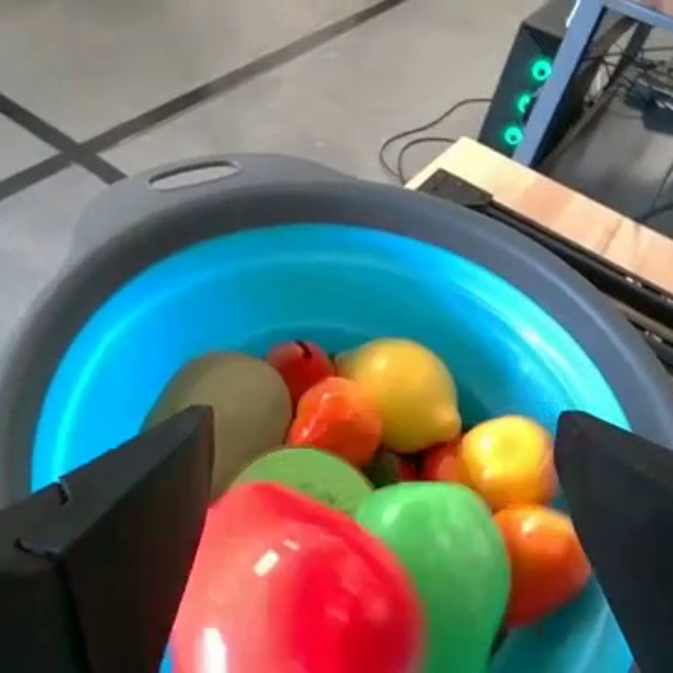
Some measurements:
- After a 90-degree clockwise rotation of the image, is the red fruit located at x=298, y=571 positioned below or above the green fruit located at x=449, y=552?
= above
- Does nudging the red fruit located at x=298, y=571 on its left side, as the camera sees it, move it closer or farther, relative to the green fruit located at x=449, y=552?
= closer
